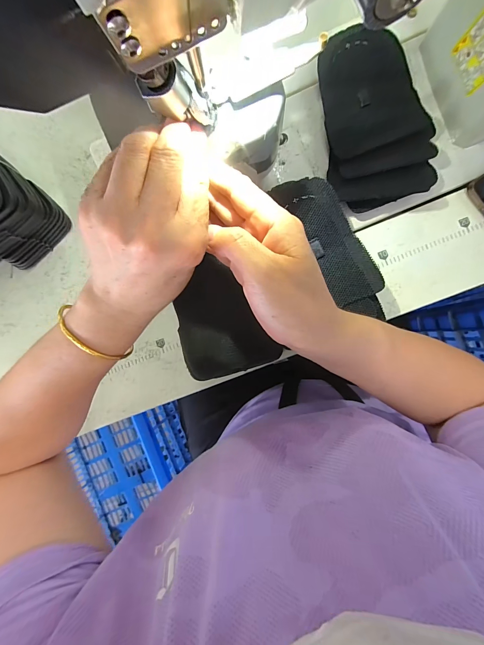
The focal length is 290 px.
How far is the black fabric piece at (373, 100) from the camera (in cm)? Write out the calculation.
Edge pixels: (342, 30), (388, 144)
Physical size ~ 13.6 cm
Size in pixels = sqrt((388 - 342)**2 + (144 - 30)**2) = 123 px
Distance = focal length * physical size / size in pixels = 290 * 13.6 / 123 = 32.1 cm
